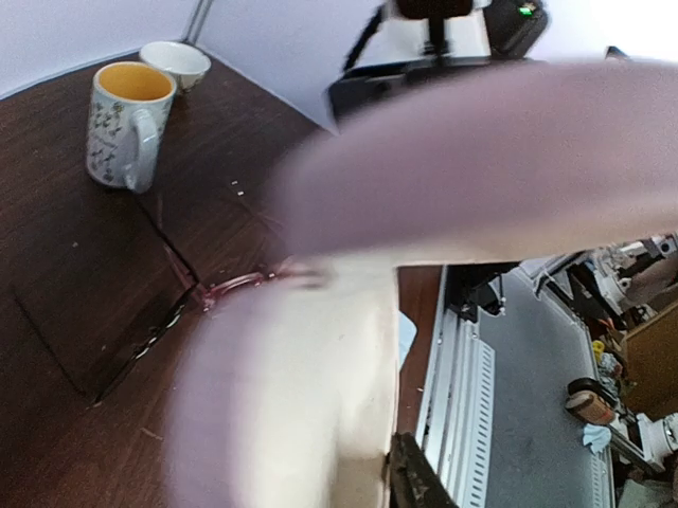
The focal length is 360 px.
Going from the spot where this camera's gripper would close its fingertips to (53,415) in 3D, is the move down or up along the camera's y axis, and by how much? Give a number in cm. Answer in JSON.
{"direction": "down", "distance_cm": 6.3}

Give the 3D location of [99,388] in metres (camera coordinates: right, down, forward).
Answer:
(-0.202, 0.100, 0.229)

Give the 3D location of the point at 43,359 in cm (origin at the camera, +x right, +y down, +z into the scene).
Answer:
(-24.8, 7.7, 21.1)

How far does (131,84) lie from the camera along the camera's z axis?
1.016 ft

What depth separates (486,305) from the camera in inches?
23.68

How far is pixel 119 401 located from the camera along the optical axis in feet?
0.77

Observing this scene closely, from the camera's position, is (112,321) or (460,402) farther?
(460,402)

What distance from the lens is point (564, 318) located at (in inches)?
31.93

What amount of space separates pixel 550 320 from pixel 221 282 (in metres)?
0.73

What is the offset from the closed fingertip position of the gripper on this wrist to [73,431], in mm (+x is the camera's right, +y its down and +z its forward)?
(-212, 75, 105)

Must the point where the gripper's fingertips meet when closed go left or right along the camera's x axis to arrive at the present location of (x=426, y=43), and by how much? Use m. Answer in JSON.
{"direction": "right", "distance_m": 0.036}

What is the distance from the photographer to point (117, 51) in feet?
1.61

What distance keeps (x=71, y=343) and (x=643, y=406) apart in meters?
3.05

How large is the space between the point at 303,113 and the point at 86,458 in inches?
28.39

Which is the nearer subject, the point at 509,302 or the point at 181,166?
the point at 181,166

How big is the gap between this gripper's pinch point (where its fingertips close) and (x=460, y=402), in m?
0.40

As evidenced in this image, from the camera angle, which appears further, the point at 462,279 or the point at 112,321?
the point at 462,279

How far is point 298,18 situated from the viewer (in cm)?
60.5

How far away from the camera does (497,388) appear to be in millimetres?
492

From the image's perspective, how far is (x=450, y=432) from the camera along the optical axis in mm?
398

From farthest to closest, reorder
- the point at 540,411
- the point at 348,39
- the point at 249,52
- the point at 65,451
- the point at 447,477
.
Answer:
the point at 249,52 > the point at 348,39 > the point at 540,411 > the point at 447,477 > the point at 65,451

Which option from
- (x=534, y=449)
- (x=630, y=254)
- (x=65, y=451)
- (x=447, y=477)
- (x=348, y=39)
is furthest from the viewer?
(x=630, y=254)

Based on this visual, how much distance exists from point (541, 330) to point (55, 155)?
0.90m

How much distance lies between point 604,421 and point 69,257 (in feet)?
2.94

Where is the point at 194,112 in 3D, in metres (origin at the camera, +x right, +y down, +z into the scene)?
(-0.243, -0.241, 0.495)

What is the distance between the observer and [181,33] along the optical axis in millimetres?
632

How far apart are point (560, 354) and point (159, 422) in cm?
77.0
